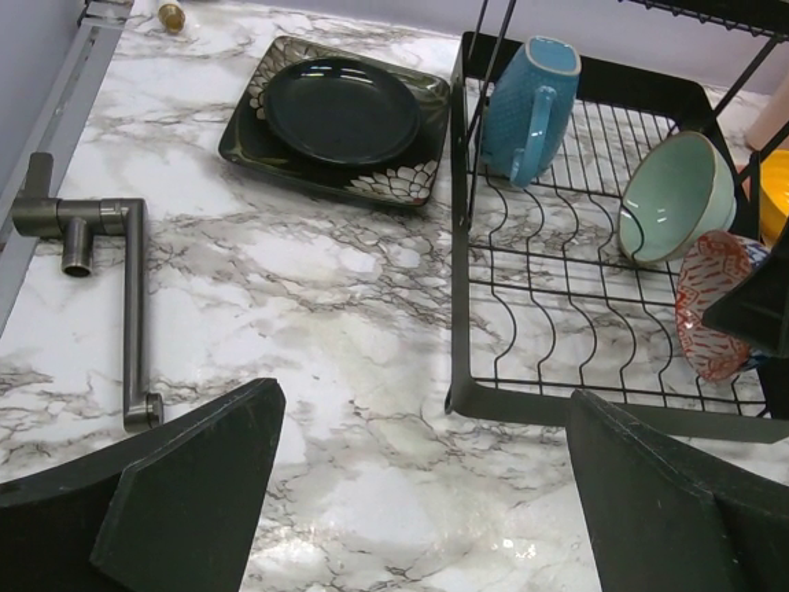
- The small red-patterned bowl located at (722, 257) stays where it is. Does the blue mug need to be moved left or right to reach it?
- Right
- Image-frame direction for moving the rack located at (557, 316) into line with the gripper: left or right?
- Left
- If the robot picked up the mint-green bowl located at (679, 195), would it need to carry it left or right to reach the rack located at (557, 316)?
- Left
